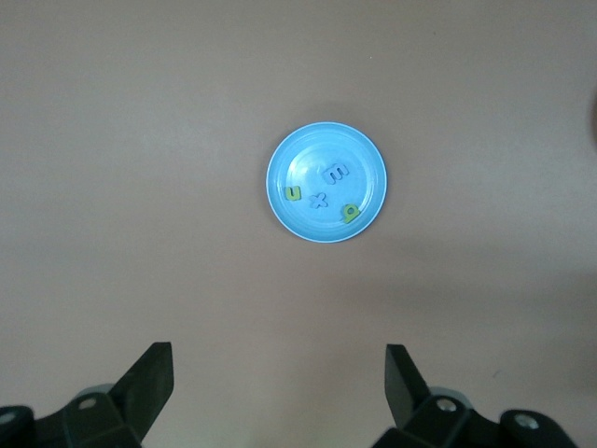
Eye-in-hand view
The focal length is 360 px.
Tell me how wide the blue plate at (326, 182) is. 201 millimetres.
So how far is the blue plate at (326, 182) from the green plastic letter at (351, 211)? 64 millimetres.
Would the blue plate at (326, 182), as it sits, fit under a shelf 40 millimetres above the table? Yes.
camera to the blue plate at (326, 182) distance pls 618 millimetres.
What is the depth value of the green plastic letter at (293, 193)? 622 millimetres.
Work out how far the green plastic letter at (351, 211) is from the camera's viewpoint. 617 millimetres.
